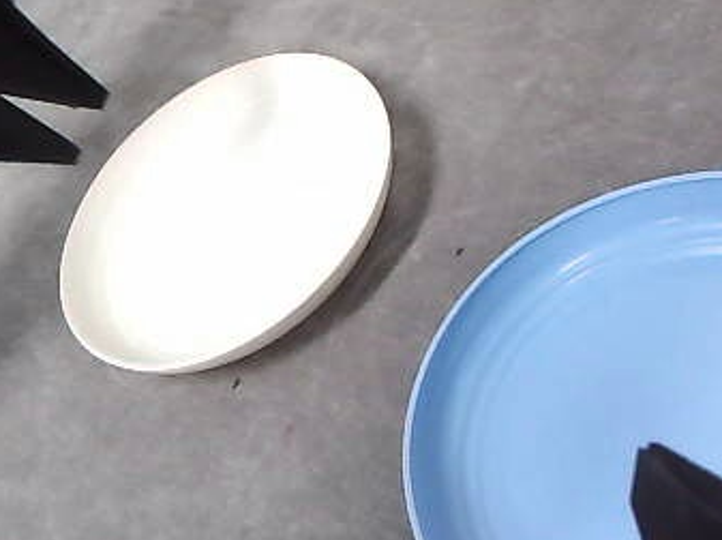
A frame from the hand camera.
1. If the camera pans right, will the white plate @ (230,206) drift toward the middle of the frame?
no
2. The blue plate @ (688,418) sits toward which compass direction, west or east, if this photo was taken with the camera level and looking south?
west
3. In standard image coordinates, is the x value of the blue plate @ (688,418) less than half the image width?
no
